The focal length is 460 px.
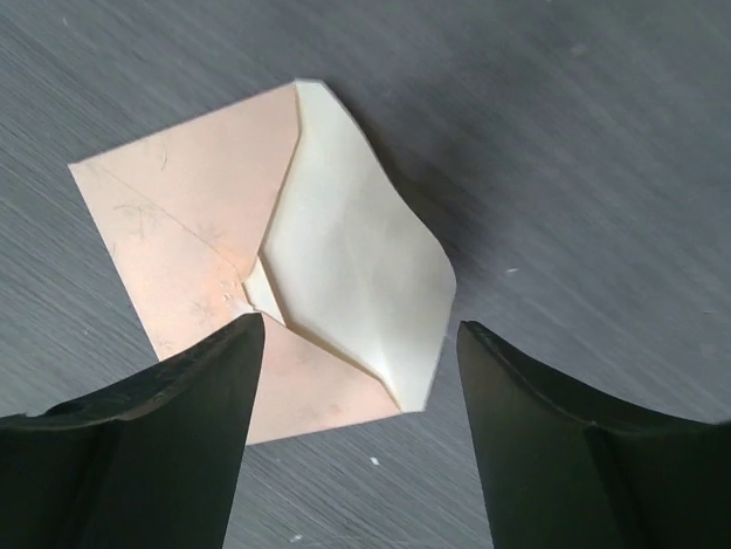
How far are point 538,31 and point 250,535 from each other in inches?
11.51

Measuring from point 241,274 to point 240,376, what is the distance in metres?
0.096

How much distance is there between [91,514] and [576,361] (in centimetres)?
20.1

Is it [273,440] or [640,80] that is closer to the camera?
[640,80]

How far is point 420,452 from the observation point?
23.4 cm

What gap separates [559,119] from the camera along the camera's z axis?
7.14 inches

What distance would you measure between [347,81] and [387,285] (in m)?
0.087

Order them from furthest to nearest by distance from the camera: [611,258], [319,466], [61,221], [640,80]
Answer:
1. [319,466]
2. [61,221]
3. [611,258]
4. [640,80]

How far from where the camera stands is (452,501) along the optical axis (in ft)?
0.791

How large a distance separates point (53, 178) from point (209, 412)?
175mm

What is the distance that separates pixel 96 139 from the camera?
205 millimetres

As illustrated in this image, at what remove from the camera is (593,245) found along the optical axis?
0.194 m

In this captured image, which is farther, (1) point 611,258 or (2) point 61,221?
(2) point 61,221

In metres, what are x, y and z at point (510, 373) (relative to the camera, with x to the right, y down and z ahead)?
(0.030, 0.021, 0.096)

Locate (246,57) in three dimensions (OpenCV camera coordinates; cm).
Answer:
(-4.9, -8.9, 18.8)

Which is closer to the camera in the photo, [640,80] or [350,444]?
[640,80]

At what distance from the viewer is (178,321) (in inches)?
8.87

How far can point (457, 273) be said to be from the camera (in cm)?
20.5

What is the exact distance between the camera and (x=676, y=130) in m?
0.178

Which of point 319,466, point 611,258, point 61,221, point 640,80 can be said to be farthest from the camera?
point 319,466

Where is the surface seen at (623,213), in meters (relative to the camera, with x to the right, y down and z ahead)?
(0.108, -0.025, 0.189)

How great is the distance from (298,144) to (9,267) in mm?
164

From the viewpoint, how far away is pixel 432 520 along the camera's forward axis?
246mm
